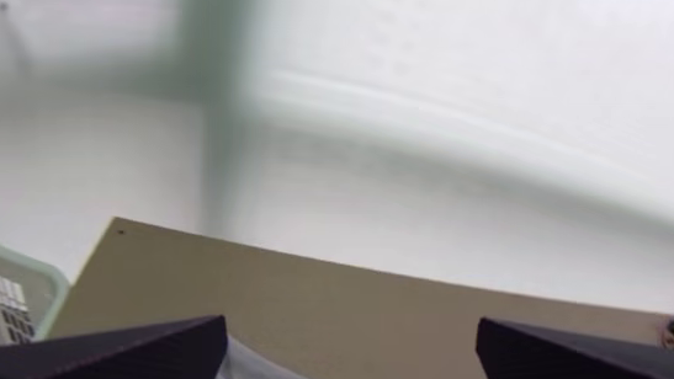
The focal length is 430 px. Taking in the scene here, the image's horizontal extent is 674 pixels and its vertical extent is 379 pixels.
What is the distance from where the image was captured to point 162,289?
453 millimetres

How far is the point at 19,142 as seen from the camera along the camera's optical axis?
0.514 metres

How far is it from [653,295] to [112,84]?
42.27 inches

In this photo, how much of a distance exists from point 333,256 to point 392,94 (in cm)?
27.9

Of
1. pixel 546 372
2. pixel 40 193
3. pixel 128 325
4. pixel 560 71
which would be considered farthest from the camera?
pixel 40 193

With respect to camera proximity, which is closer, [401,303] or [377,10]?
[377,10]

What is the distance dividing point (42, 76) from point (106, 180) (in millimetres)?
185

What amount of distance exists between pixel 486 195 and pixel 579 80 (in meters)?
0.214

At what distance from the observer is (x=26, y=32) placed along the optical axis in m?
0.422

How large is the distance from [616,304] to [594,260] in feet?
0.581

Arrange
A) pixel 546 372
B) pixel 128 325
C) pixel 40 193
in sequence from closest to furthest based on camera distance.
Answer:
pixel 546 372 < pixel 128 325 < pixel 40 193

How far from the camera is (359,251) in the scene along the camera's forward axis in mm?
653

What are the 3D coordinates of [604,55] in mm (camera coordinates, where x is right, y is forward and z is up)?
(341, 451, 179)

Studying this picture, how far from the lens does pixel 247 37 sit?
462 millimetres

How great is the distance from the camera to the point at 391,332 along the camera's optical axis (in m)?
0.479

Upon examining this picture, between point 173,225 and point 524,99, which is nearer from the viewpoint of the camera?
point 524,99

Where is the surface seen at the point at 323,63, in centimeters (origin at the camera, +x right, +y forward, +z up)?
(-1.6, 48.5, 14.9)

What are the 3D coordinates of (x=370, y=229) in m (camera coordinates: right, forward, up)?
(0.049, 0.628, -0.059)

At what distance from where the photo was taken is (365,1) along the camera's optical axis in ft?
1.440

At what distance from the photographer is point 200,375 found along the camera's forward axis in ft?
0.290

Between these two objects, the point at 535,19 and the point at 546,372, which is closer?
the point at 546,372

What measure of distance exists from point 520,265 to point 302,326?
0.409 metres

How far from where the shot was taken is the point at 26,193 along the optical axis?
0.570 meters
